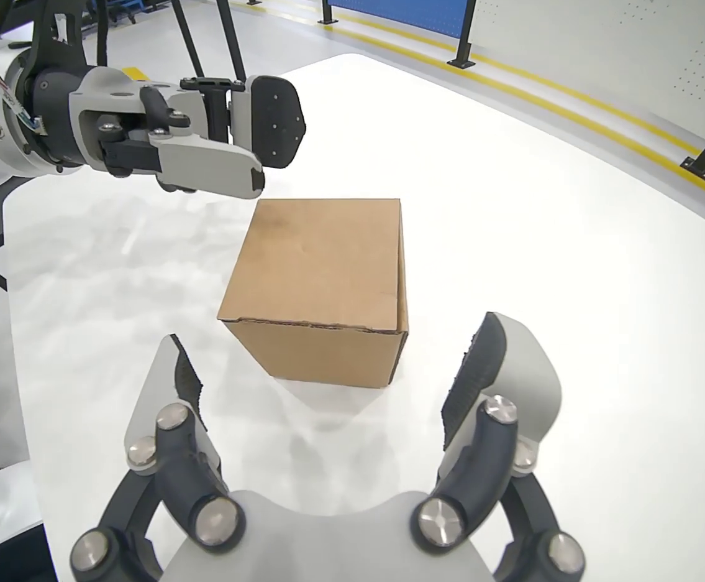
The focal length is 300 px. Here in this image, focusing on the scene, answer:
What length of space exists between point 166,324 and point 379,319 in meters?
0.194

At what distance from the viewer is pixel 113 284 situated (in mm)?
260

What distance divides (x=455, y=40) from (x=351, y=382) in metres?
2.554

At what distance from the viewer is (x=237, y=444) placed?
0.613 ft

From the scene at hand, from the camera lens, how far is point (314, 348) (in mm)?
159

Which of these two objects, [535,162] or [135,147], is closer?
[135,147]

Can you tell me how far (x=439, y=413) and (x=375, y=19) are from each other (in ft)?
9.807

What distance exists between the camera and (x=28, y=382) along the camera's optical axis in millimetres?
206

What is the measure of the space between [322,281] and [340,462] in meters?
0.116

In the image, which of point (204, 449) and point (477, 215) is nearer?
point (204, 449)

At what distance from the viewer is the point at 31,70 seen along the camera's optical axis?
0.145m

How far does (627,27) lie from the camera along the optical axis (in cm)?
135.0

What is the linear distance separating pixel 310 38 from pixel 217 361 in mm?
2900

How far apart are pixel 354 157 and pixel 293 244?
0.827 ft

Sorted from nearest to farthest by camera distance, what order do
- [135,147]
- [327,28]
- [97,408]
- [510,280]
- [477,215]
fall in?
[135,147] < [97,408] < [510,280] < [477,215] < [327,28]

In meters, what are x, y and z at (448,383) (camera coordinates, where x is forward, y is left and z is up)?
(0.209, -0.065, -0.067)

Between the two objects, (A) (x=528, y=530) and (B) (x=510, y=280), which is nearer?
(A) (x=528, y=530)

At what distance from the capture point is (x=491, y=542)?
0.158 metres

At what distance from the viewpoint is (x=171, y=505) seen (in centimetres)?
5.8

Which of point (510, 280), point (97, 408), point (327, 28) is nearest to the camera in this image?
point (97, 408)

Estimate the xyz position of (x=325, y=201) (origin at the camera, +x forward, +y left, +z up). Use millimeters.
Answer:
(172, 17, 49)

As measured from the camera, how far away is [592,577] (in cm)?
14.6

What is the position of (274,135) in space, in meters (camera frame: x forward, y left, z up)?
(0.222, 0.060, 0.114)
